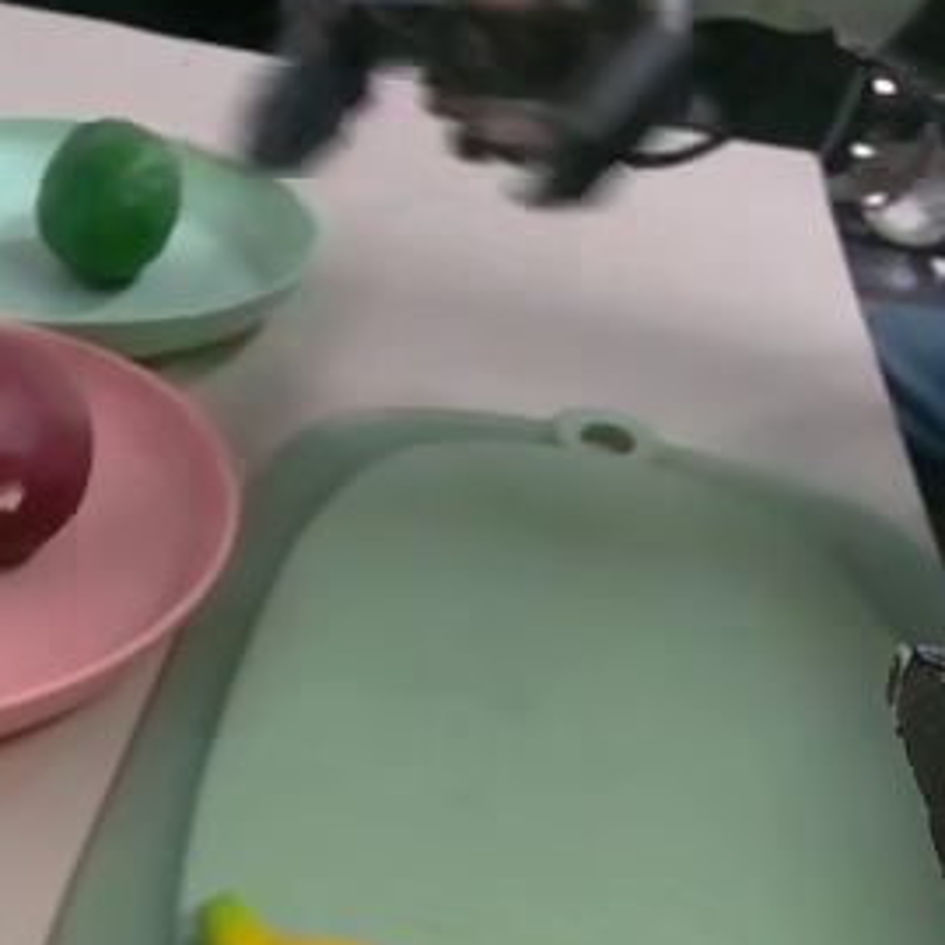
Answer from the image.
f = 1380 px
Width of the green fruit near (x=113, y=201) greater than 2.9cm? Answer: Yep.
